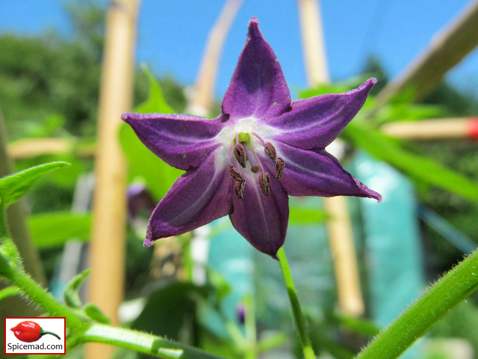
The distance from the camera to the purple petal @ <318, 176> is 6.5 centimeters.
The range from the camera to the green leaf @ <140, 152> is 10.7 centimeters.
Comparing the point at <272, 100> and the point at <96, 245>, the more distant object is the point at <96, 245>.
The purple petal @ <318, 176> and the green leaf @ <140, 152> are 4.9 centimeters apart.
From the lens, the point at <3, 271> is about 6.2 centimeters away.
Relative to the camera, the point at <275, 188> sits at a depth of 6.8 centimeters.
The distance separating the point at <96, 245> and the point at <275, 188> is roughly 6.8 centimeters.
